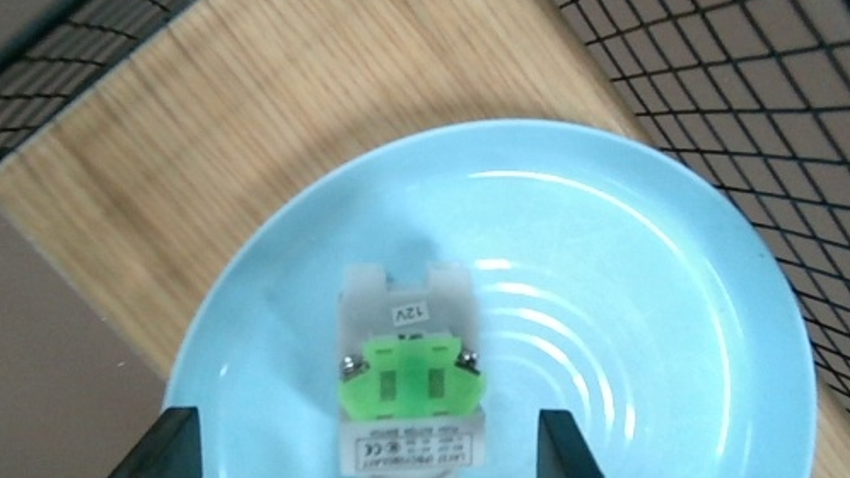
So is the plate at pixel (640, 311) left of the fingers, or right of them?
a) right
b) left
a
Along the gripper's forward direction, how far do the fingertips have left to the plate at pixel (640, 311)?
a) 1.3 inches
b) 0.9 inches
a
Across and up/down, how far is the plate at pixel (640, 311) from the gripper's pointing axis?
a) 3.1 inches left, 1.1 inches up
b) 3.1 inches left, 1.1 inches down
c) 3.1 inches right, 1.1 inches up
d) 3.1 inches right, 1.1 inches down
c
